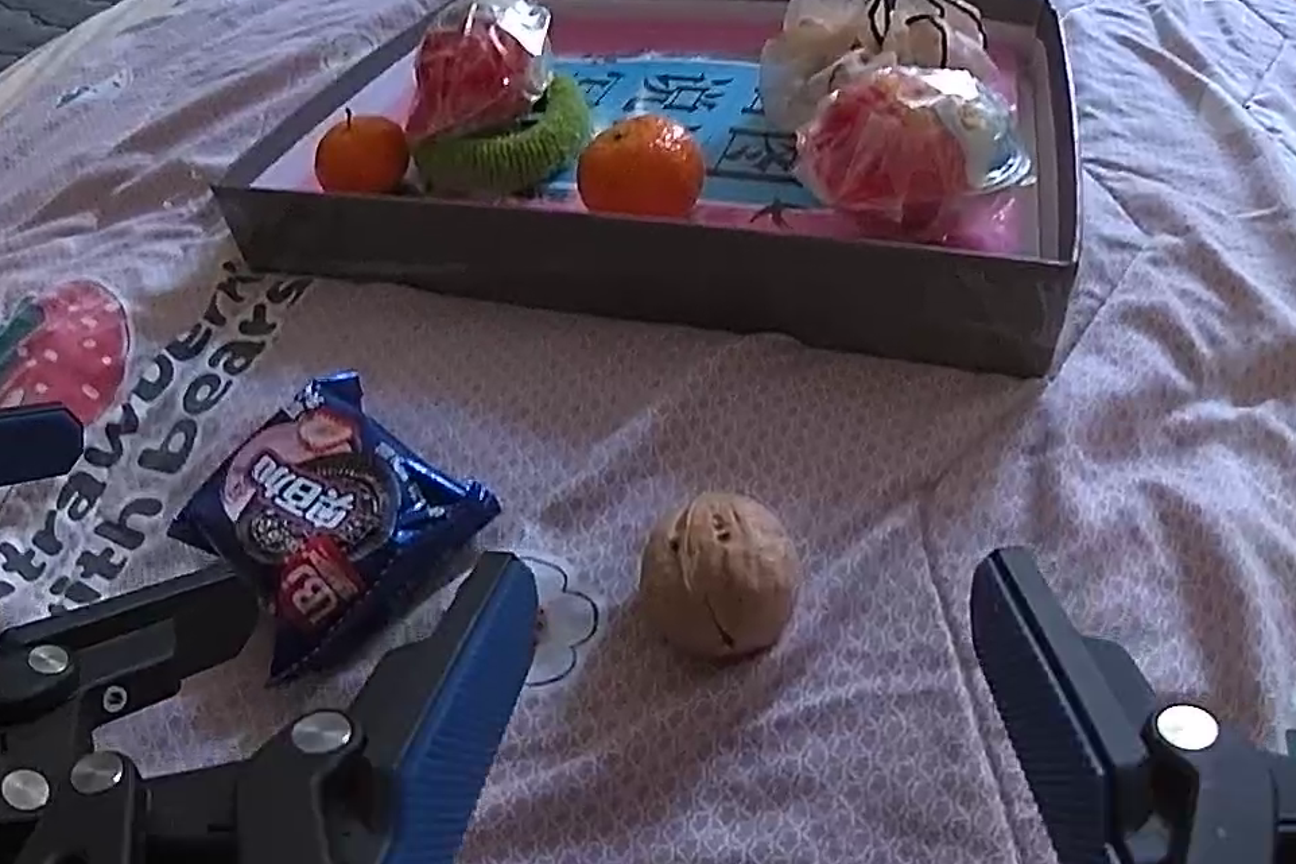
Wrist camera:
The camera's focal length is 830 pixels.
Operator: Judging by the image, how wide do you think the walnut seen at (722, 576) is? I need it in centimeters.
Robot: 3.1 centimeters
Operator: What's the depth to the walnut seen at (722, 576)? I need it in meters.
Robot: 0.154 meters
